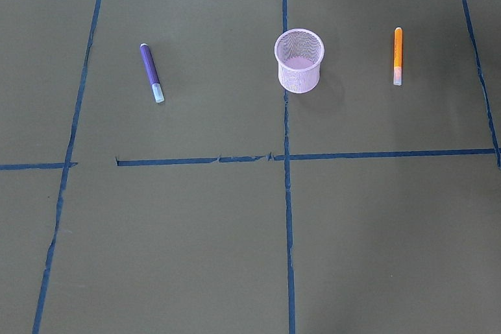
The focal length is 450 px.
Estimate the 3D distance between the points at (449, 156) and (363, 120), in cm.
17.7
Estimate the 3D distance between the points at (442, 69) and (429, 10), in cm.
14.8
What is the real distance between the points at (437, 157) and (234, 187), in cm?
38.3
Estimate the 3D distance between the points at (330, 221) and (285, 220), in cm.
7.9
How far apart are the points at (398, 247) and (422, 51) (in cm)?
40.4
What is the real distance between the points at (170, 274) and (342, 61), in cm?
50.7
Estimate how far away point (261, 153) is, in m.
0.838
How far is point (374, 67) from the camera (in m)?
0.924
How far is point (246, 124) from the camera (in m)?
0.860
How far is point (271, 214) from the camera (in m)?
0.791
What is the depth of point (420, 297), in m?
0.750
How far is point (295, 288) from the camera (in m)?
0.747
